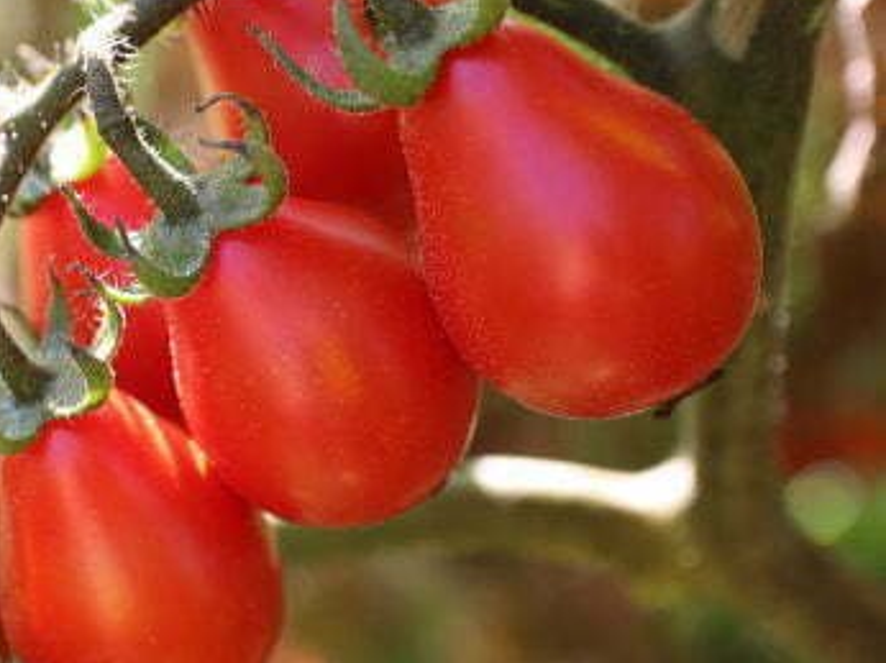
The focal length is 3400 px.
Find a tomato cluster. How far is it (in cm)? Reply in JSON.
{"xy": [195, 474], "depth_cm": 38.3}
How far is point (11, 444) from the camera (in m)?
0.378
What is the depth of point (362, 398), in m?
0.361
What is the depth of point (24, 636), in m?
0.386
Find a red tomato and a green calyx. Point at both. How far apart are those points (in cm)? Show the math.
Red tomato: pixel (574, 229), depth ≈ 34.7 cm
Green calyx: pixel (400, 16), depth ≈ 35.4 cm
Difference across the image ≈ 2.9 cm
Depth difference = 35.4 - 34.7 = 0.7 cm
Total distance = √(difference across the image² + depth difference²) = √(2.9² + 0.7²) = 3.0 cm
